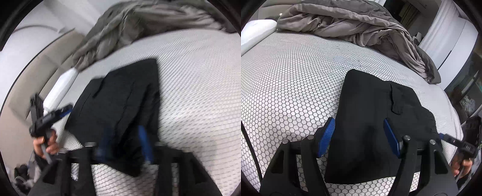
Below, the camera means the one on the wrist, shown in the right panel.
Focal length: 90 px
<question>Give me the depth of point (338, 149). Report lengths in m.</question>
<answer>0.119 m.</answer>
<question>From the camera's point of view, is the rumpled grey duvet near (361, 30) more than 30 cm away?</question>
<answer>Yes.</answer>
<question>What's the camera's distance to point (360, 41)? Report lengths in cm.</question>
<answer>56.0 cm.</answer>
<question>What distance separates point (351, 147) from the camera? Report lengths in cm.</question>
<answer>12.6 cm.</answer>
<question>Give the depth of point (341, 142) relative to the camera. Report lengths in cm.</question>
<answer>12.8 cm.</answer>
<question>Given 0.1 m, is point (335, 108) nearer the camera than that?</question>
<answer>No.</answer>
